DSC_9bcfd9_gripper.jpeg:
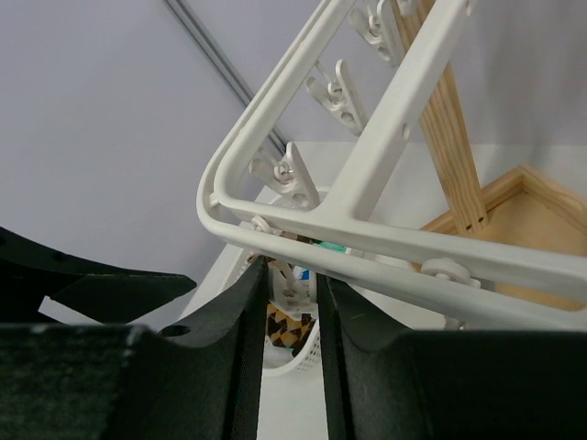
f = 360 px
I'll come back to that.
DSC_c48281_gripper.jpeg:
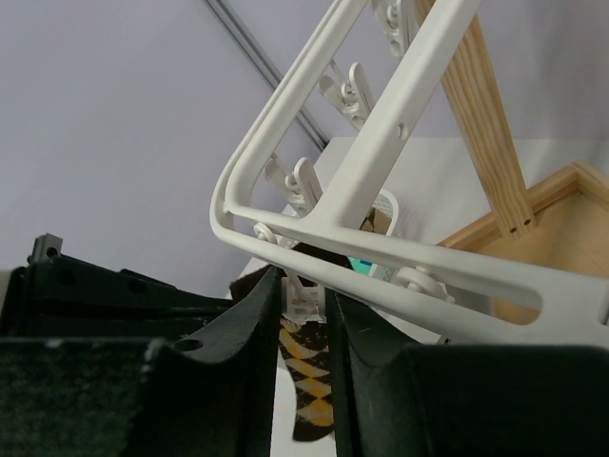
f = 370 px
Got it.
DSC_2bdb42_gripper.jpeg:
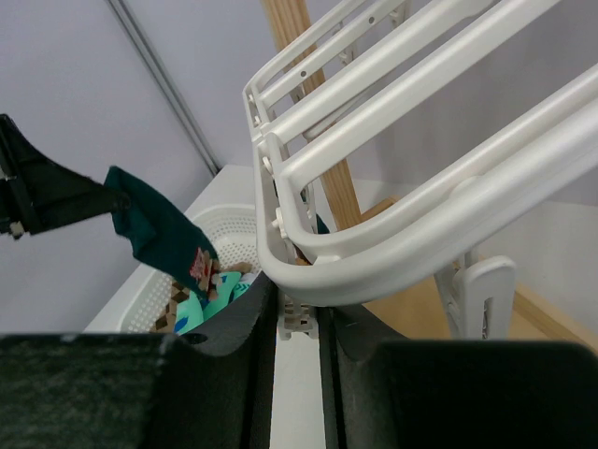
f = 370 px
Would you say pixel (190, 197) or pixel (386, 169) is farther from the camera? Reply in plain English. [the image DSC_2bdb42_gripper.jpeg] Of pixel (190, 197) and pixel (386, 169), the one farther from the camera is pixel (190, 197).
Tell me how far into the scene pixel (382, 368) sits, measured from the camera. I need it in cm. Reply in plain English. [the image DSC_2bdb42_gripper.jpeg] The z-distance from the camera to pixel (382, 368) is 4.0 cm.
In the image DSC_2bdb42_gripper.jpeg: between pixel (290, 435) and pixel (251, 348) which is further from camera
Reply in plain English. Of pixel (290, 435) and pixel (251, 348), the more remote from the camera is pixel (290, 435).
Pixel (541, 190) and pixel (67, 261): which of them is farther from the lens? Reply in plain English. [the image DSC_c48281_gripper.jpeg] Between pixel (67, 261) and pixel (541, 190), the one that lies farther from the camera is pixel (541, 190).
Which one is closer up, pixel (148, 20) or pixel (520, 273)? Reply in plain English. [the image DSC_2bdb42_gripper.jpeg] Out of pixel (148, 20) and pixel (520, 273), closest to the camera is pixel (520, 273).
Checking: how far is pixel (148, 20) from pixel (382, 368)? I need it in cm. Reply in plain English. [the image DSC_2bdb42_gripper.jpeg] Measured point to point, pixel (148, 20) and pixel (382, 368) are 95.2 cm apart.
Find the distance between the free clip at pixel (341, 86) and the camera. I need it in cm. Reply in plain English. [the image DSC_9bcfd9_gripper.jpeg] The camera sees the free clip at pixel (341, 86) at a depth of 22.7 cm.
